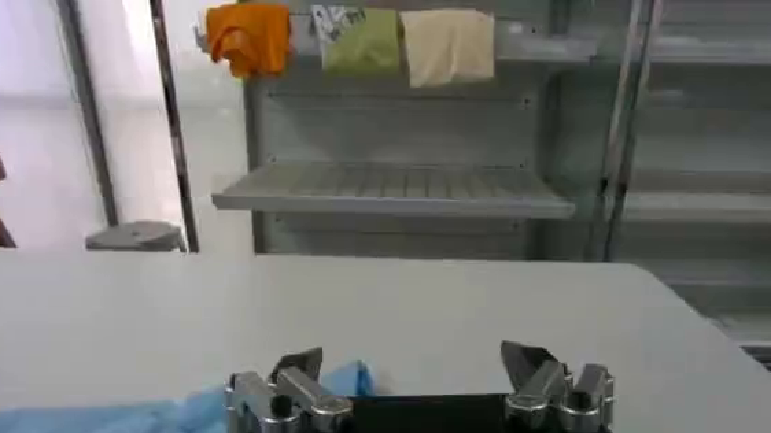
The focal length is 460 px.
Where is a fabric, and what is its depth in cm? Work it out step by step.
Position in the image: (449, 33)
Endpoints: (407, 50), (493, 41)
Size in the image = √((493 - 407)² + (50 - 41)²) = 86 px
True size ≈ 18.8 cm
Depth = focal length × true size / size in the image = 460 × 18.8 / 86 = 100.6 cm
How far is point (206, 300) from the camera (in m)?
0.49
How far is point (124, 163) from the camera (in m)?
1.72
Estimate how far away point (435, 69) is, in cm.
100.3
